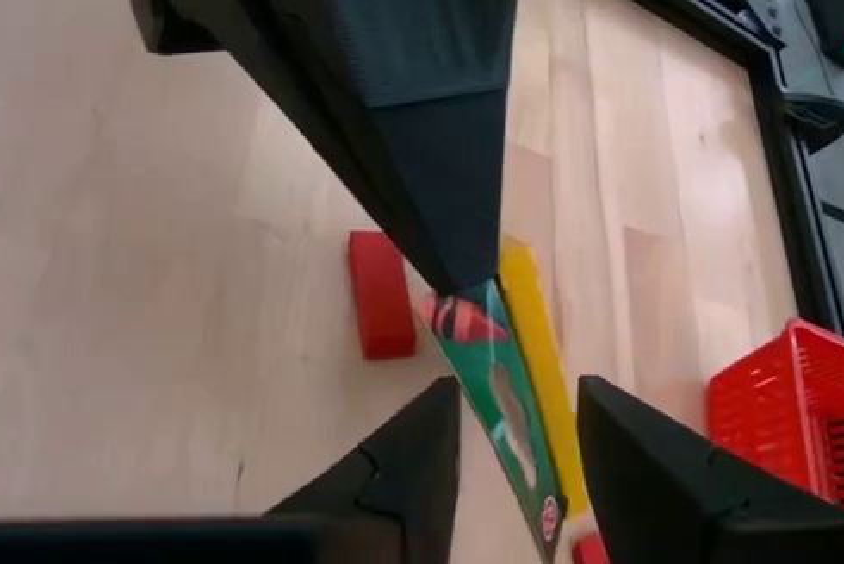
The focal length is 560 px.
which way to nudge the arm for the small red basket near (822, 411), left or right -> Right!
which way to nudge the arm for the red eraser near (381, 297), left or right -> Left!
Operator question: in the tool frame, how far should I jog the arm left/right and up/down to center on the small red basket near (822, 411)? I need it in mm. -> Move 188 mm right and 113 mm down.
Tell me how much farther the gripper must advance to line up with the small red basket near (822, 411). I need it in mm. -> Approx. 181 mm.
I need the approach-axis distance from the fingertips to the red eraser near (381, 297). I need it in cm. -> Around 10.5 cm forward.
